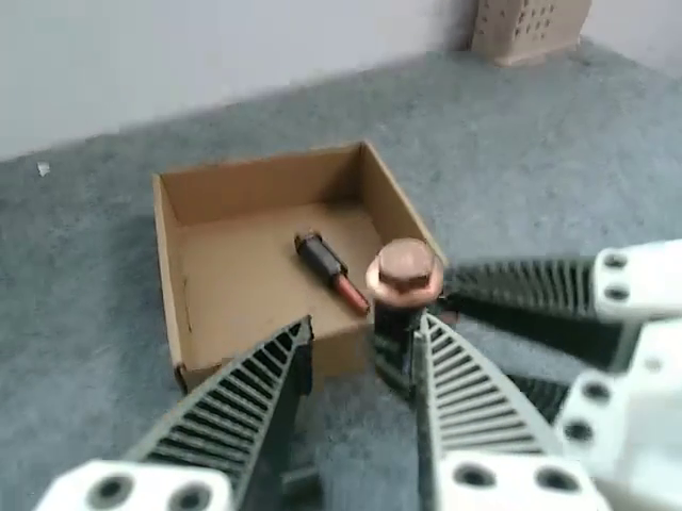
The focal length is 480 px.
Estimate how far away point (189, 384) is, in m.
0.230
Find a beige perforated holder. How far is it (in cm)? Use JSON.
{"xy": [517, 32], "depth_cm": 57.1}
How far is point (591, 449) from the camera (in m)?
0.096
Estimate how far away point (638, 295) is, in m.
0.115
